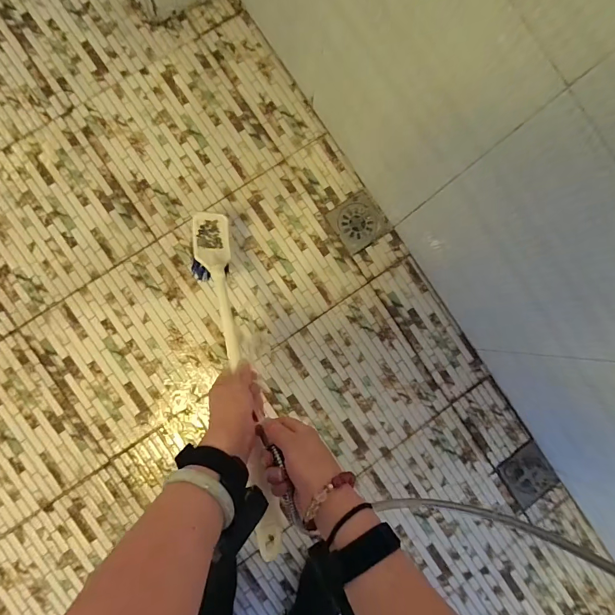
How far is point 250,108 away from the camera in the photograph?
30.26 inches

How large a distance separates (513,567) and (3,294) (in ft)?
3.71

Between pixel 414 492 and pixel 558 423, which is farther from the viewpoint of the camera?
pixel 414 492

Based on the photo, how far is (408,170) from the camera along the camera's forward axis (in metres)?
0.61

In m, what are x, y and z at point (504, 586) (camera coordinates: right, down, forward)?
(0.396, 0.562, 0.755)

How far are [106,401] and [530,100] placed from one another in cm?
78.0

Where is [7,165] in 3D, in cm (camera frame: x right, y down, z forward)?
(-58.6, -27.6, 72.0)

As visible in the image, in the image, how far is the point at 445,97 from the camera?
0.46m

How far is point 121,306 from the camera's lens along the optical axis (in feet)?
2.33

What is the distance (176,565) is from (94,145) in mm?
760

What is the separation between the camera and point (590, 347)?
1.581 feet

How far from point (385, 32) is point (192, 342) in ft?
1.90

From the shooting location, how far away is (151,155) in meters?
0.74

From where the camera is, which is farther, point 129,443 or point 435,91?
point 129,443

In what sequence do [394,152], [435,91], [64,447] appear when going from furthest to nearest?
[64,447], [394,152], [435,91]

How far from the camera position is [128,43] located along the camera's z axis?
75.6 cm

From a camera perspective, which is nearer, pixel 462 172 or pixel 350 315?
pixel 462 172

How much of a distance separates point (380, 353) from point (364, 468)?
22.9 cm

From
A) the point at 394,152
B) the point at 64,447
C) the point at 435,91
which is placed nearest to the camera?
the point at 435,91

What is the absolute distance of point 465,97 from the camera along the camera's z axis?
43.7 cm

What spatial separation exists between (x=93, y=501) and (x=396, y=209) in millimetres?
794

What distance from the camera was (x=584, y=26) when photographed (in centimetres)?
30.0

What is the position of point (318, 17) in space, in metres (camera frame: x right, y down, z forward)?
(0.017, -0.449, 0.585)
